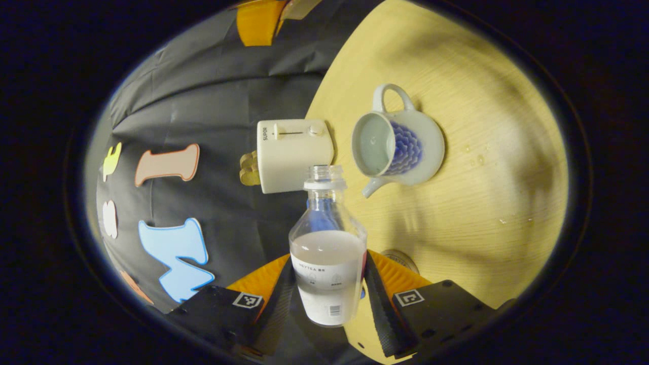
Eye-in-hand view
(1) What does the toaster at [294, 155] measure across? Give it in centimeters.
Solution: Approximately 16.5 centimeters.
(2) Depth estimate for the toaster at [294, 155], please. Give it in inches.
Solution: Somewhere near 12.6 inches.
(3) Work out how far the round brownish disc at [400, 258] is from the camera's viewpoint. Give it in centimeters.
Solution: Depth: 19.9 centimeters.
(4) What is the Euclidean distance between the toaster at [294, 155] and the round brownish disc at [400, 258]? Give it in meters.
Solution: ~0.287 meters
